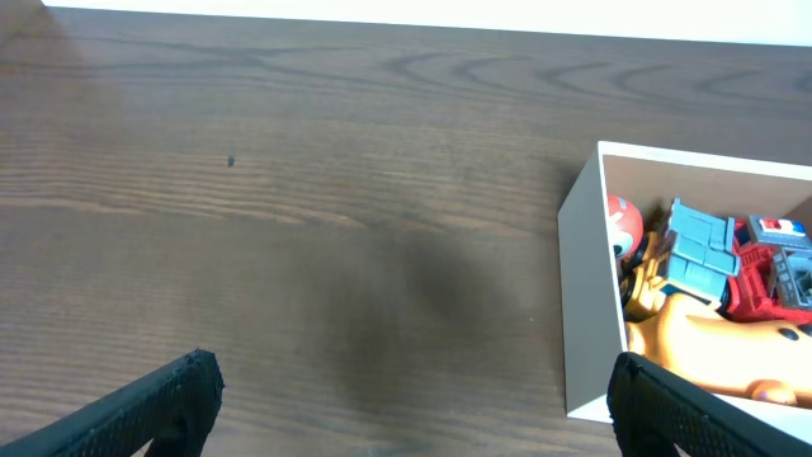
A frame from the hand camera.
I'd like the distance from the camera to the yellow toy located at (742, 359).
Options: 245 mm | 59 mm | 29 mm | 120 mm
245 mm
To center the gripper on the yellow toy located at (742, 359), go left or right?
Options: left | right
right
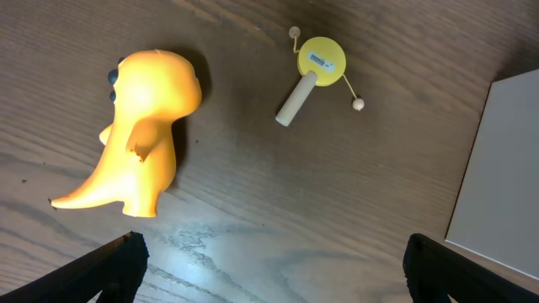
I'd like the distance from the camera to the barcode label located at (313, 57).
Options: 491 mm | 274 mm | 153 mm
274 mm
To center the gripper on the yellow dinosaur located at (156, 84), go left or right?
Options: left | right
left
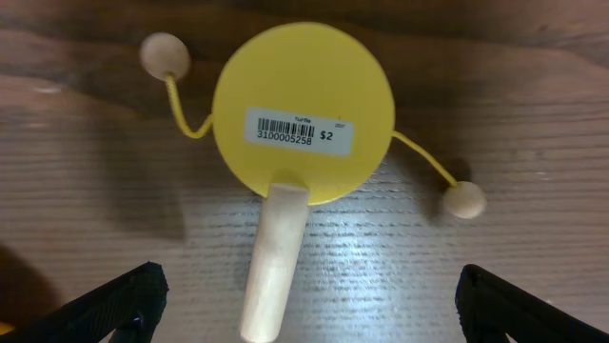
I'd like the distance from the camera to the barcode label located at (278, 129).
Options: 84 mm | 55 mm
84 mm
